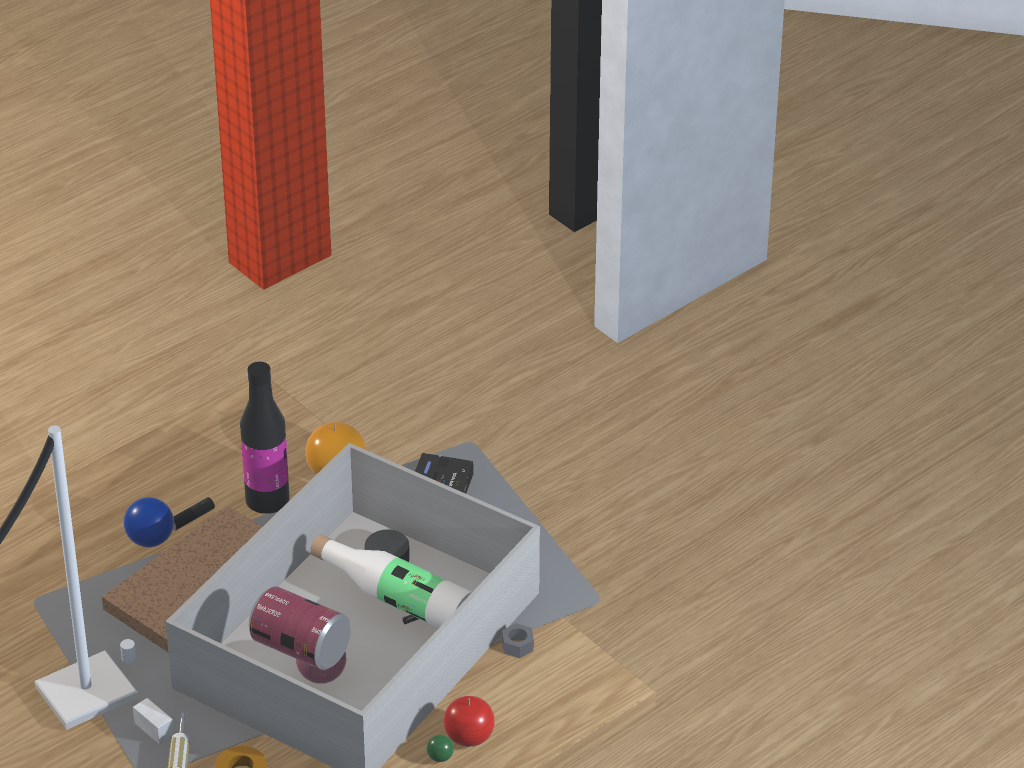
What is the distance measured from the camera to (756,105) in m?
5.394

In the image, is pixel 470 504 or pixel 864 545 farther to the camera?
pixel 864 545

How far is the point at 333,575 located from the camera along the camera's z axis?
13.632 feet

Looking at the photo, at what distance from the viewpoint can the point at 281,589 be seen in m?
3.956

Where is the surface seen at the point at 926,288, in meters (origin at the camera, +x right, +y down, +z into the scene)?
(0.738, -0.170, 5.599)

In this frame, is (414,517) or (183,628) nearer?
(183,628)

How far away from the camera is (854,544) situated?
509.4cm

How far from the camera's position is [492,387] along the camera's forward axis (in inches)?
212.23

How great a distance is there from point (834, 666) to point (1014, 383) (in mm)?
769

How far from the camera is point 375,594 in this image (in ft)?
13.349

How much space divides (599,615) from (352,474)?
87.7cm

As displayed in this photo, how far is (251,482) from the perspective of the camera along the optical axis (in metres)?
4.221

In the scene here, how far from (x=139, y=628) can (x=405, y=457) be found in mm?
1239

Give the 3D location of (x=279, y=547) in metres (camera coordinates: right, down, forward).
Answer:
(-0.303, 0.213, 4.102)

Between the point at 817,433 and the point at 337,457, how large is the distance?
1365 millimetres

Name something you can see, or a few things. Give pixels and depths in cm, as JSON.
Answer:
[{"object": "bottle", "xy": [394, 580], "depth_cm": 404.8}, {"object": "cap", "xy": [128, 651], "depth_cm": 402.1}]

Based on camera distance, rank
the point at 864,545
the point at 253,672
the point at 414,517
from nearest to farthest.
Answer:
1. the point at 253,672
2. the point at 414,517
3. the point at 864,545

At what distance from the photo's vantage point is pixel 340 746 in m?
3.864
